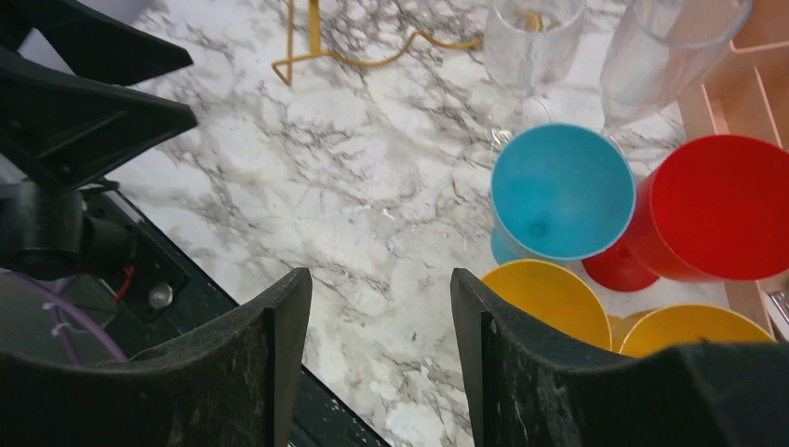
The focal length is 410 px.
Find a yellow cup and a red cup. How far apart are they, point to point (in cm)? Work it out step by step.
Yellow cup: at (535, 284), depth ≈ 24.8 cm
Red cup: at (708, 232), depth ≈ 22.6 cm
Offset in the image plane ≈ 9.7 cm
Depth offset = 24.8 - 22.6 = 2.2 cm
Distance = √(offset in the image plane² + depth offset²) = √(9.7² + 2.2²) = 9.9 cm
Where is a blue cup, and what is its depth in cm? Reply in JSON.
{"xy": [563, 185], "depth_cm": 30.0}
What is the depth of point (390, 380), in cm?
39.1
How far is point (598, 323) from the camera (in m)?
0.22
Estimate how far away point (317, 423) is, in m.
0.40
